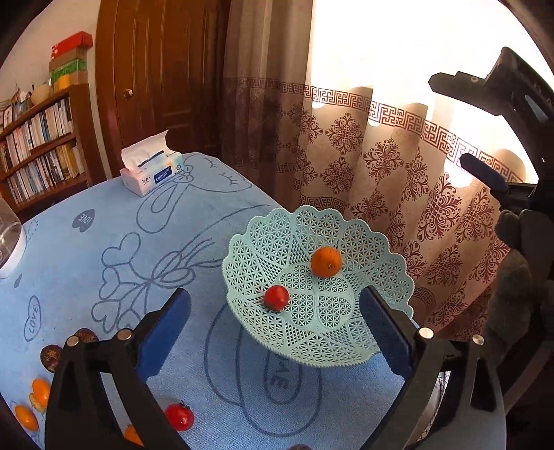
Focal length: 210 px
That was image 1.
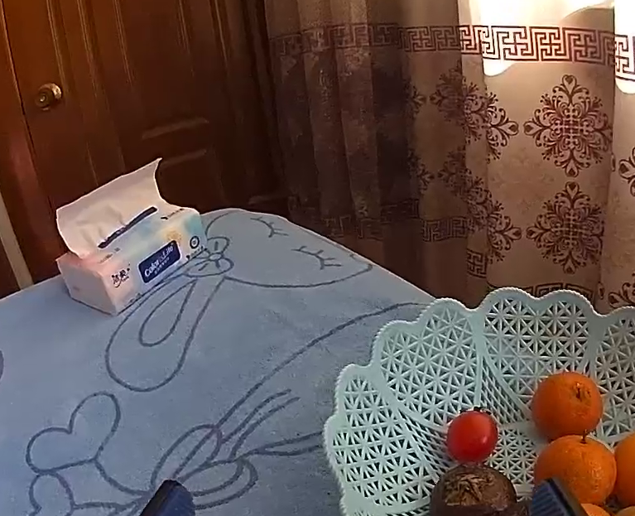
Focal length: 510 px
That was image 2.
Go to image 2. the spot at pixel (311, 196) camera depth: 44.9 inches
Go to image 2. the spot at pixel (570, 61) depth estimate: 23.5 inches
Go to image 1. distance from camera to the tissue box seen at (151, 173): 14.6 inches
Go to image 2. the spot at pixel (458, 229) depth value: 40.1 inches
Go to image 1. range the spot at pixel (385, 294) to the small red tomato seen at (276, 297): 5.3 inches
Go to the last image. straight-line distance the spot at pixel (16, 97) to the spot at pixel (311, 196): 32.9 inches
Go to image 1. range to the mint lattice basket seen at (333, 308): 9.1 inches
